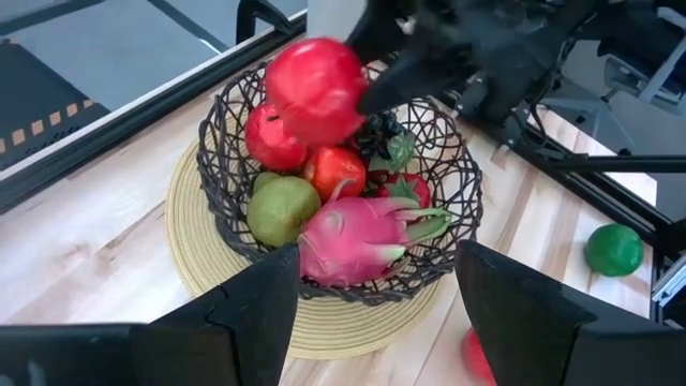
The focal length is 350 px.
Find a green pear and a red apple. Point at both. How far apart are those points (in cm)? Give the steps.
Green pear: pixel (284, 204), depth ~ 35.2 cm
Red apple: pixel (274, 148), depth ~ 38.0 cm
Offset across the image ~ 6.2 cm
Depth offset = 38.0 - 35.2 = 2.8 cm
Distance = sqrt(offset across the image**2 + depth offset**2) = sqrt(6.2**2 + 2.8**2) = 6.8 cm
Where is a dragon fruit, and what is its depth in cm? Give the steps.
Position in the image: (358, 236)
Edges: (360, 282), (382, 197)
Span in pixels = sqrt((382 - 360)**2 + (282 - 197)**2) = 88 px
Real span ~ 8.6 cm
Distance = focal length * real span / span in pixels = 350 * 8.6 / 88 = 34.2 cm
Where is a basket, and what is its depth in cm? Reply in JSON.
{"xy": [444, 164], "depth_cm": 46.9}
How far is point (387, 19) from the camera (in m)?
0.28
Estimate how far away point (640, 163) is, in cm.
52.3
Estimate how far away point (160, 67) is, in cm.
165.0
